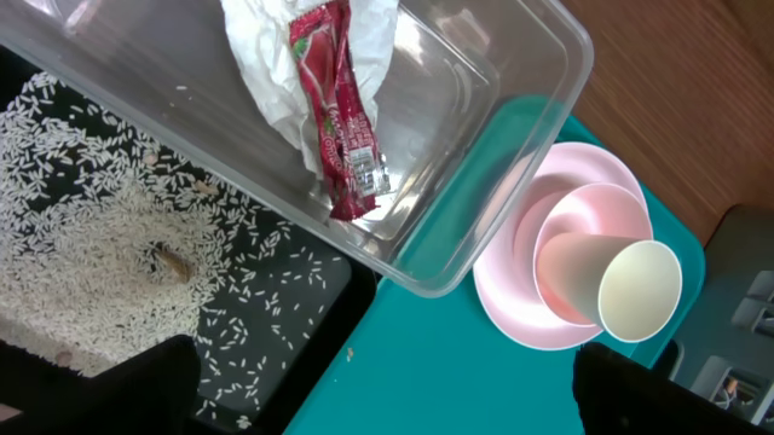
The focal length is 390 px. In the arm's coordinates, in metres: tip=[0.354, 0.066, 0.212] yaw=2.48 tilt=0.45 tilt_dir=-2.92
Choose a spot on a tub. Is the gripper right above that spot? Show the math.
Tub: pixel (485, 144)
Spot straight below the gripper: (306, 230)
Gap right in the image ≈ 0.139 m
Gap up in the image ≈ 0.068 m
Image right, in the arm's axes = (cos(yaw), sin(yaw)) = (cos(2.48), sin(2.48)) = (-0.789, 0.614)
Image up, in the arm's axes = (-sin(yaw), cos(yaw)) = (-0.614, -0.789)
Move = gap right × image right + gap up × image up = 0.139 × (-0.789, 0.614) + 0.068 × (-0.614, -0.789) = (-0.151, 0.032) m
Target = tip + move = (0.354, 0.066) + (-0.151, 0.032) = (0.203, 0.098) m
Distance to move = √((-0.151)² + 0.032²) = 0.154 m
Lined up (within 0.02 m)? 0.154 ≥ 0.02, so no
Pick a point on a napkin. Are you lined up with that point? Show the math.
Napkin: pixel (261, 48)
Spot straight below the gripper: (306, 230)
Gap right in the image ≈ -0.029 m
Gap up in the image ≈ 0.120 m
Image right, in the arm's axes = (cos(yaw), sin(yaw)) = (cos(2.48), sin(2.48)) = (-0.789, 0.614)
Image up, in the arm's axes = (-sin(yaw), cos(yaw)) = (-0.614, -0.789)
Move = gap right × image right + gap up × image up = -0.029 × (-0.789, 0.614) + 0.120 × (-0.614, -0.789) = (-0.051, -0.112) m
Target = tip + move = (0.354, 0.066) + (-0.051, -0.112) = (0.303, -0.046) m
Distance to move = √((-0.051)² + (-0.112)²) = 0.123 m
Lined up (within 0.02 m)? 0.123 ≥ 0.02, so no
